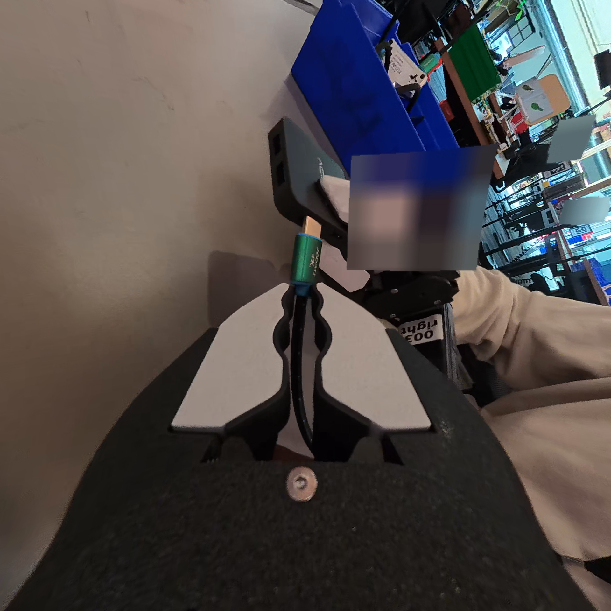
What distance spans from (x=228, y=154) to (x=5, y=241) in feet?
0.576

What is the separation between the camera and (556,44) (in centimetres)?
462.8

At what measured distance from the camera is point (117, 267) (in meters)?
0.159

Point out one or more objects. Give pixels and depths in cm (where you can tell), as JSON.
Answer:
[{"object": "black cable", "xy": [297, 363]}, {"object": "green-shelled HDMI plug", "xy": [303, 259], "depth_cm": 13.4}, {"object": "blue bin", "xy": [344, 92], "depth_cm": 32.5}, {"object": "pale table", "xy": [115, 149], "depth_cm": 17.8}]

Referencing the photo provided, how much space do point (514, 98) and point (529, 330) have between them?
2.554 m

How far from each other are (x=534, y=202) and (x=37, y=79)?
5348 millimetres

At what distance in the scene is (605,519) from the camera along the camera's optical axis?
25.7 centimetres

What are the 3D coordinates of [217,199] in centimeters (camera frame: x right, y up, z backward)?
(-7.5, 9.1, -22.0)

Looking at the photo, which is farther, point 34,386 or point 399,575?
point 34,386

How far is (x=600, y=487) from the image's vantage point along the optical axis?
272 mm

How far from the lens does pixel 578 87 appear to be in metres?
4.899

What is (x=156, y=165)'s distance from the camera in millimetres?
193

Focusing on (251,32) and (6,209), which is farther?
(251,32)

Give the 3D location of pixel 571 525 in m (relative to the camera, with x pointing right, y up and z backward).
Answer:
(0.276, -0.229, -0.266)

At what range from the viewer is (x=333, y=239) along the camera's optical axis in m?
0.162

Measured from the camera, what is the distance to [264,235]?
24.2 cm

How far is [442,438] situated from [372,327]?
4.2cm

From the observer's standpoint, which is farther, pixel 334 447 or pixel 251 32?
pixel 251 32
